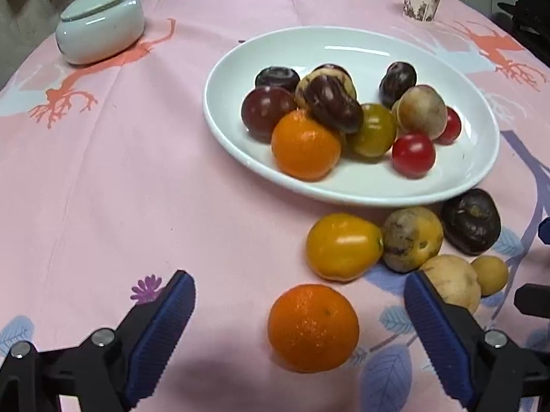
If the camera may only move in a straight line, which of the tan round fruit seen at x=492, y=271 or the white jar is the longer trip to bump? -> the white jar
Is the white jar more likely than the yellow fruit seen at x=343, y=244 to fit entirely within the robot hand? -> no
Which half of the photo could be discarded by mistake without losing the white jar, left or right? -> right
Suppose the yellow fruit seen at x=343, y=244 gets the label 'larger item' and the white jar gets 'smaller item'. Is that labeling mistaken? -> yes
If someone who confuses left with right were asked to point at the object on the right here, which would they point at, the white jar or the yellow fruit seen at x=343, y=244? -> the white jar
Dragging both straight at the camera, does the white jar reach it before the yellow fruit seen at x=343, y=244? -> no
